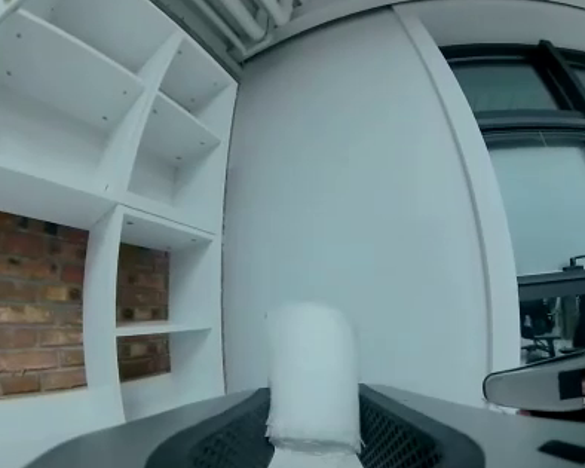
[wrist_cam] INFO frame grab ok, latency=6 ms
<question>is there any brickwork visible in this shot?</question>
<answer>Yes, there's a brick wall showing through the open shelving on the left.</answer>
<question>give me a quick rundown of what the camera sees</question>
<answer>It's an indoor view with white shelving on the left, a plain pale wall panel in the middle and a dark-framed window on the right. A white rounded piece sticks up at the bottom centre between dark mesh-textured parts. Pipes run along the ceiling at the top.</answer>
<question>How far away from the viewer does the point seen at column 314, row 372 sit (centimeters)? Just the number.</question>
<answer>9</answer>
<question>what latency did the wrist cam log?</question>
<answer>6 ms</answer>
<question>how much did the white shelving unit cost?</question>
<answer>Can't tell the shelving unit's price from a photo.</answer>
